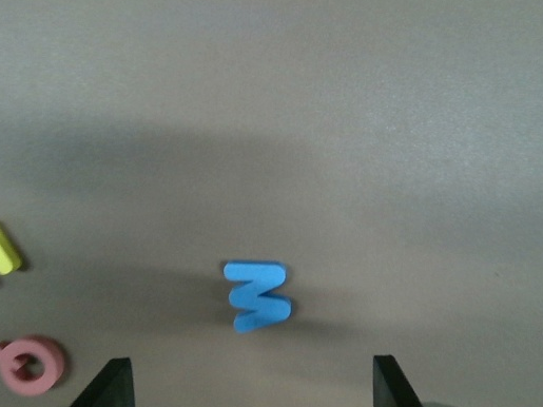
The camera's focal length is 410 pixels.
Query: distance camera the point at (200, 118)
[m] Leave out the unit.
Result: 0.209
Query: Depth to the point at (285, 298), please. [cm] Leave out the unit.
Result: 21.8
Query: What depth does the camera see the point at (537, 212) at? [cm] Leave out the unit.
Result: 21.0
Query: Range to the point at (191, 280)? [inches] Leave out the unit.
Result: 8.7
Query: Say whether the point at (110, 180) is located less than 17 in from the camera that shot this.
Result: yes
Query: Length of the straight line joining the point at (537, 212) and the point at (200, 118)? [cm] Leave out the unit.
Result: 18.2
